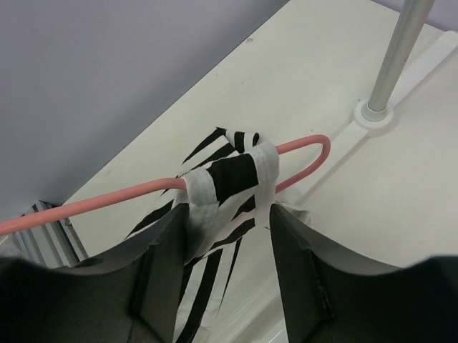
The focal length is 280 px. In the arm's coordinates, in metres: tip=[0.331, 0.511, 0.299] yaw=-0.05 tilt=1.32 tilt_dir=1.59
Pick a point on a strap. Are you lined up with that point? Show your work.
Strap: at (236, 172)
Where the gripper would land if lowered straight down: (228, 211)
Error right in the image ≈ 0.010 m
Error up in the image ≈ 0.011 m
Image right, in the arm's axes = (cos(yaw), sin(yaw)) = (cos(-0.05), sin(-0.05)) = (0.999, -0.050)
Image up, in the arm's axes = (-sin(yaw), cos(yaw)) = (0.050, 0.999)
Move = error right × image right + error up × image up = 0.010 × (0.999, -0.050) + 0.011 × (0.050, 0.999) = (0.011, 0.010) m
Target = tip + move = (0.331, 0.511) + (0.011, 0.010) = (0.342, 0.521) m
Length of the move = √(0.011² + 0.010²) = 0.015 m
Lined up (within 0.02 m)? 0.015 < 0.02, so yes
